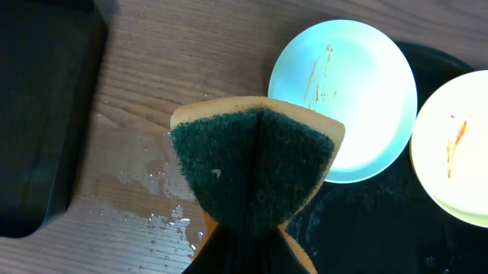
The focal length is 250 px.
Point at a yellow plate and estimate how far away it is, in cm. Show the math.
Position in the image: (457, 153)
Edges: (448, 81), (448, 212)
Apparent span = 212 - 81 = 131 px
Physical span: about 15.6 cm
Depth = focal length * physical span / apparent span = 250 * 15.6 / 131 = 29.8 cm
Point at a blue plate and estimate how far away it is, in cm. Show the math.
Position in the image: (351, 91)
Edges: (305, 29), (393, 160)
Apparent span = sqrt((393 - 305)^2 + (160 - 29)^2) = 158 px
Physical span: about 18.9 cm
Depth = focal length * physical span / apparent span = 250 * 18.9 / 158 = 29.9 cm
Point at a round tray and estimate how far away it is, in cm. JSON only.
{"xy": [366, 229], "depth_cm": 29.9}
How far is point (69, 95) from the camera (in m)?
0.29
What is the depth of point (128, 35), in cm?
30.9
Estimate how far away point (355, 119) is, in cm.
30.2
